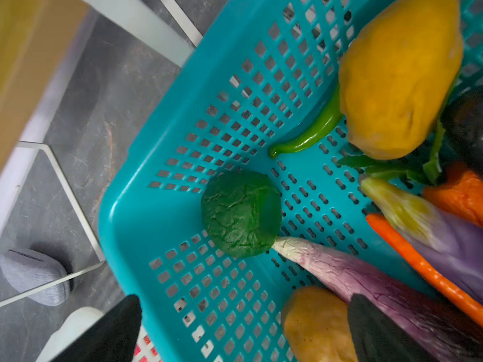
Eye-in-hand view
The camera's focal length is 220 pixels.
(1) Would the horizontal pixel coordinate of the centre be smaller than that of the carrot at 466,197?
Solution: Yes
(2) In a horizontally flipped print of this photo, which half, right or left, should you tell a friend to check for the carrot?
Solution: Left
(3) If the yellow vegetable at 401,61 and the green vegetable at 241,208 were swept rightward together in the camera's view, which of the green vegetable at 241,208 or the yellow vegetable at 401,61 would be at the back, liable to be bumped from behind?
Solution: The green vegetable
(4) In a Ken Burns effect going from the yellow vegetable at 401,61 to the green vegetable at 241,208, does the view drift left or right?
Solution: Left
(5) Rotate this image 180 degrees: would the yellow vegetable at 401,61 then appear lower than the carrot?
Solution: Yes
